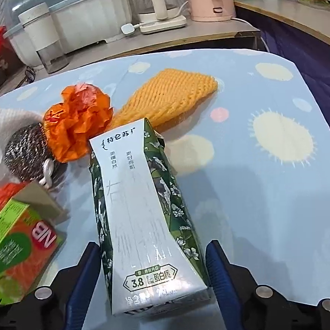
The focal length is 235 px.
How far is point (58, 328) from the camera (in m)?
0.06
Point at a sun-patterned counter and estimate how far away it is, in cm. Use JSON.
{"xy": [277, 170], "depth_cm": 16.7}
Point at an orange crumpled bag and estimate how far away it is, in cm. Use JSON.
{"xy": [80, 117], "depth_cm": 18.3}
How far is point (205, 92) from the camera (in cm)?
21.6
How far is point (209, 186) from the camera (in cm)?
17.2
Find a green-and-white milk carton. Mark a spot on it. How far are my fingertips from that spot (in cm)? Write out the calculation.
Where the fingertips would meet: pixel (155, 253), depth ≈ 12.9 cm
Green-and-white milk carton: pixel (148, 222), depth ≈ 11.3 cm
Ahead = object depth - fingertip depth = 11.3 - 12.9 = -1.6 cm
Right of the fingertips ≈ -0.4 cm
Down from the fingertips ≈ -2.0 cm
Straight-line distance = √(ahead² + right² + down²) = √((-1.6)² + (-0.4)² + (-2.0)²) = 2.6 cm
